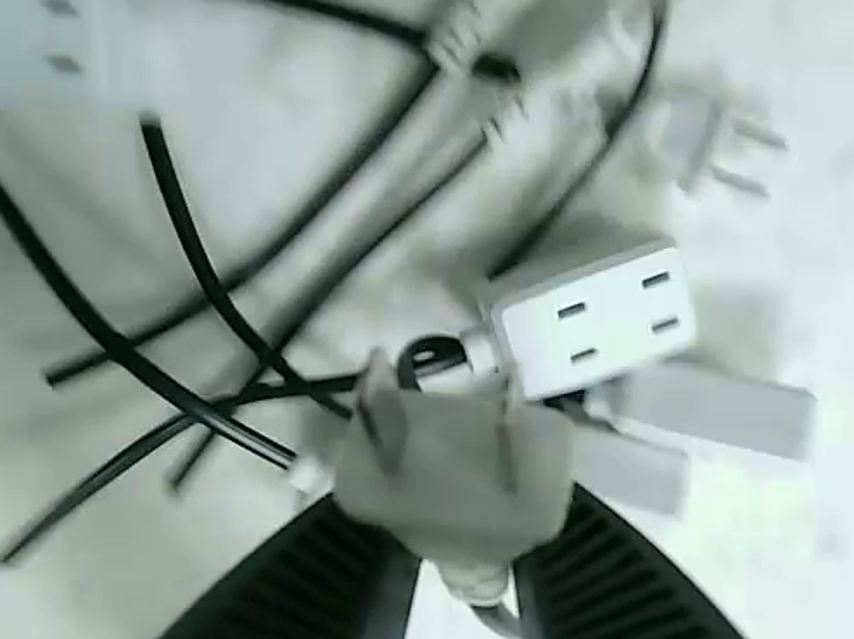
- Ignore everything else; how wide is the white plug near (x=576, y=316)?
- 0.035m
